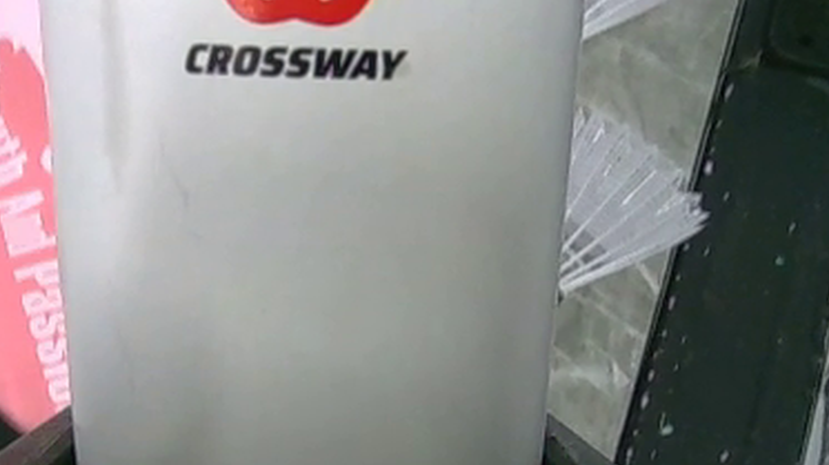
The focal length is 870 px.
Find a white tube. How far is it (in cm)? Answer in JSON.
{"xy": [312, 261], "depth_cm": 8.5}
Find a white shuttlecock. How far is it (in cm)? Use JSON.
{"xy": [634, 210], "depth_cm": 30.5}
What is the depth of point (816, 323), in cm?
33.0
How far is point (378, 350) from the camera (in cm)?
8.9
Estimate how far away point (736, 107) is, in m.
0.36
